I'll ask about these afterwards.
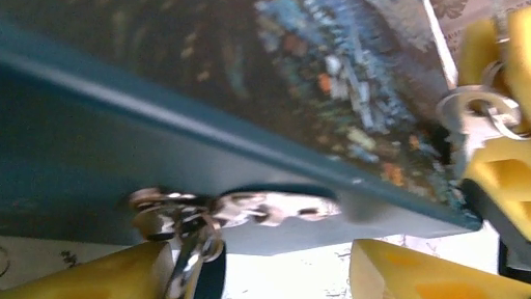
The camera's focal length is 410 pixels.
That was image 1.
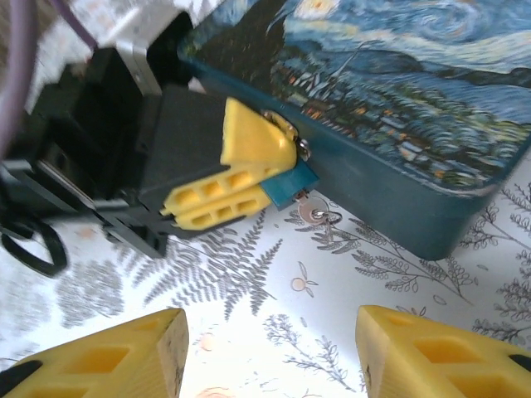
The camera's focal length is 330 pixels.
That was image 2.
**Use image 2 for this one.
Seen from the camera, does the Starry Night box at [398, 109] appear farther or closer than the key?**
Closer.

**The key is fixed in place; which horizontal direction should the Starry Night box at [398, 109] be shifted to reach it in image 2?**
Left.

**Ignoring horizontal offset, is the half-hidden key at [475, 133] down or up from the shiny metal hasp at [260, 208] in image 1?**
Up.

